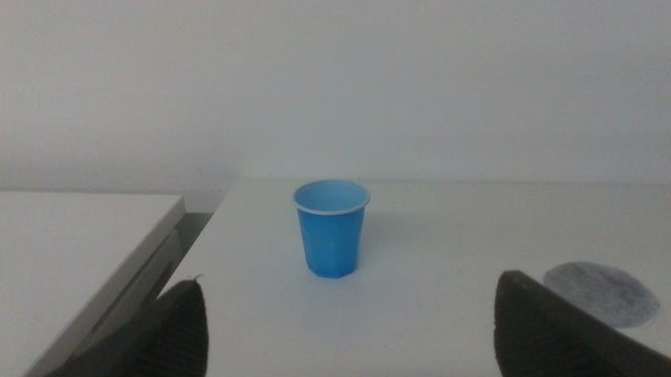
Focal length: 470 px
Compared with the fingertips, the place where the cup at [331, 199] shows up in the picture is higher.
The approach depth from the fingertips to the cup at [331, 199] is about 12.7 in.
